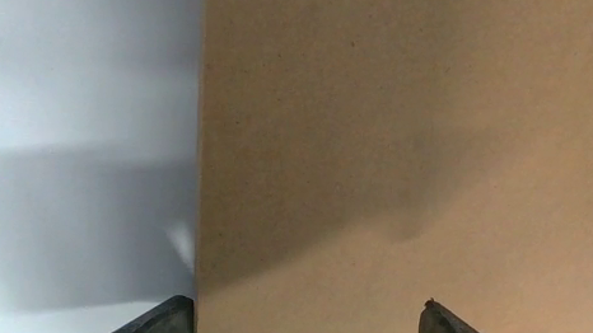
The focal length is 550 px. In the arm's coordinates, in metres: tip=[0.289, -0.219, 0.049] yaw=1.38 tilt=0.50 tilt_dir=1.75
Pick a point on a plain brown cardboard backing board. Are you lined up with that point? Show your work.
Plain brown cardboard backing board: pixel (493, 101)
Going straight down, the gripper lands at: (278, 264)
Gap right in the image ~ 0.071 m
Gap up in the image ~ 0.036 m
Image right, in the arm's axes = (cos(yaw), sin(yaw)) = (cos(1.38), sin(1.38)) = (0.190, 0.982)
Image up, in the arm's axes = (-sin(yaw), cos(yaw)) = (-0.982, 0.190)
Move = gap right * image right + gap up * image up = 0.071 * (0.190, 0.982) + 0.036 * (-0.982, 0.190) = (-0.022, 0.077) m
Goal = tip + move = (0.289, -0.219) + (-0.022, 0.077) = (0.267, -0.142) m
Distance to move = sqrt((-0.022)**2 + 0.077**2) = 0.080 m
Lined up (within 0.02 m)? 0.080 >= 0.02, so no
